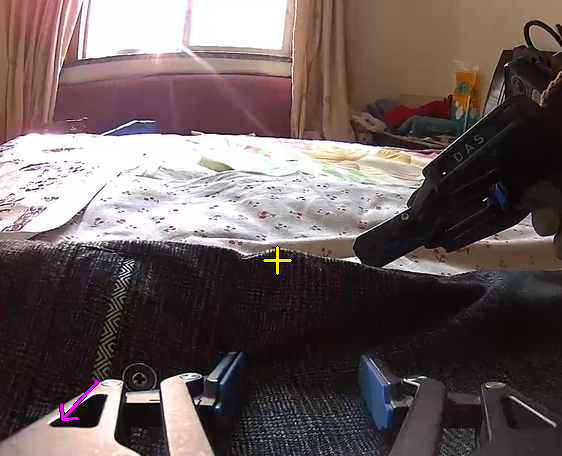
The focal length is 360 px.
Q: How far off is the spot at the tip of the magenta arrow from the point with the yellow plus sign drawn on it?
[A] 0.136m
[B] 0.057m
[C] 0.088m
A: A
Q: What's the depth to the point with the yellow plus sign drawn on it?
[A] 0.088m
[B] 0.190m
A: B
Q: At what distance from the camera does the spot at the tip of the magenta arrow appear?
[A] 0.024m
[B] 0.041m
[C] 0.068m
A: C
